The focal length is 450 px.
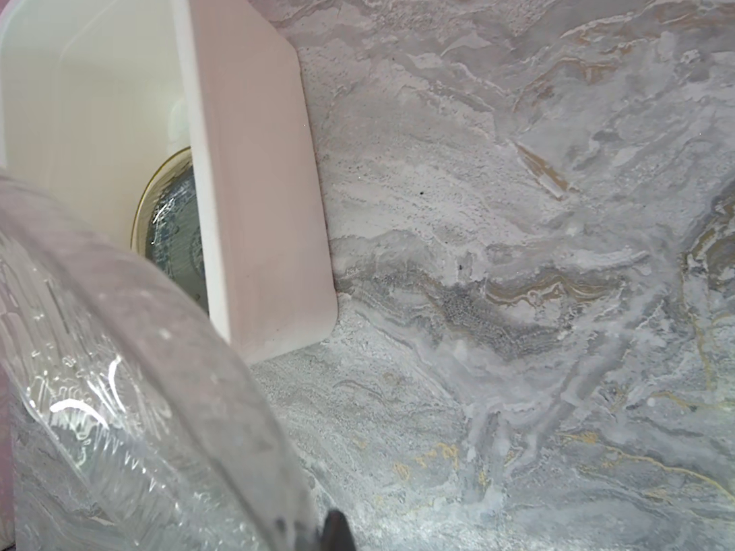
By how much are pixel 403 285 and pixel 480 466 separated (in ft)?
0.473

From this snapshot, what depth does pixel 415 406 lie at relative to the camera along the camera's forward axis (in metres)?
0.385

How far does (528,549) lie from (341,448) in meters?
0.159

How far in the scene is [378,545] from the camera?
396 mm

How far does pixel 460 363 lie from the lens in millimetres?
371

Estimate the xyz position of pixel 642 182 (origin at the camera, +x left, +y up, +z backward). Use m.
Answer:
(-0.178, 0.057, -0.326)

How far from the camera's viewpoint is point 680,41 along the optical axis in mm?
320

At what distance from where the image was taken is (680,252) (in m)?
0.317

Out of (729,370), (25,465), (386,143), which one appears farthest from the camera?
(25,465)

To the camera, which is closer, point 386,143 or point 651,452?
point 651,452

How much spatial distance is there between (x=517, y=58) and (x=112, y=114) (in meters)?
0.385

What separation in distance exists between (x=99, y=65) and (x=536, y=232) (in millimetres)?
423

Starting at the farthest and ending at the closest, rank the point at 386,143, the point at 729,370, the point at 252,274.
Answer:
the point at 386,143, the point at 729,370, the point at 252,274

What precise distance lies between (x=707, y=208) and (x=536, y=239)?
0.097 m

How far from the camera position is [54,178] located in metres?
0.382

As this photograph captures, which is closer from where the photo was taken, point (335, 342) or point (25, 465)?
point (335, 342)

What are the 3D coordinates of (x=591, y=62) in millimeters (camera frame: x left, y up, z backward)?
(-153, 139, -340)

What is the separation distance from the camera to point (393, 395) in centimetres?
39.3

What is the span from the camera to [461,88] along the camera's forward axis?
1.232 ft

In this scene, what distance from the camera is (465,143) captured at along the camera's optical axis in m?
0.373

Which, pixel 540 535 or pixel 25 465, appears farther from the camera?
pixel 25 465

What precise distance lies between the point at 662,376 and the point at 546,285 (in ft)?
0.283

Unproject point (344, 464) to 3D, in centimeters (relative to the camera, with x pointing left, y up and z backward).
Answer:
(2.3, -16.1, -41.2)
